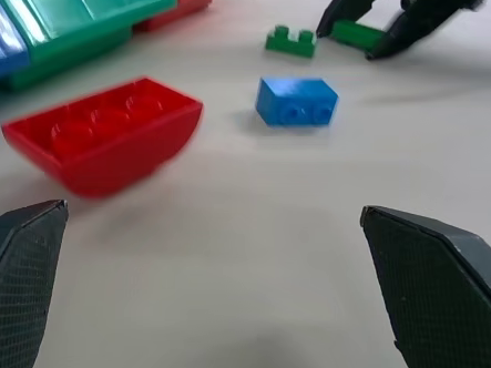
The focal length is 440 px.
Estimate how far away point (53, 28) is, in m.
0.191
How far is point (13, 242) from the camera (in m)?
0.072
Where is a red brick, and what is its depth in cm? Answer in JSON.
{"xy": [104, 128], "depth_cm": 14.9}
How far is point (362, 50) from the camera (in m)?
0.310
